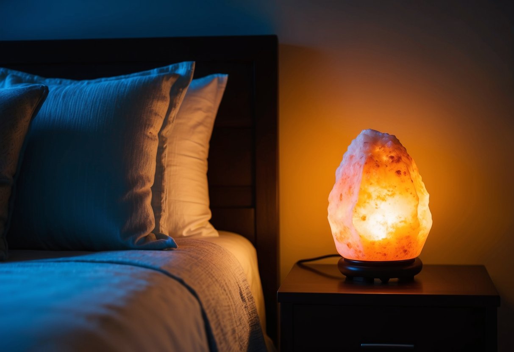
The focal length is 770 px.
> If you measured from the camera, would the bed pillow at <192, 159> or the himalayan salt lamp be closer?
the himalayan salt lamp
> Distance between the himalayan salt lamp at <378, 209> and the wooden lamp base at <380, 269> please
0.4 ft
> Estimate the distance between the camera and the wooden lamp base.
5.3 ft
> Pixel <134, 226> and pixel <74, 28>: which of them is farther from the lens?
pixel <74, 28>
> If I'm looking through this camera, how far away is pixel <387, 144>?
5.3 ft
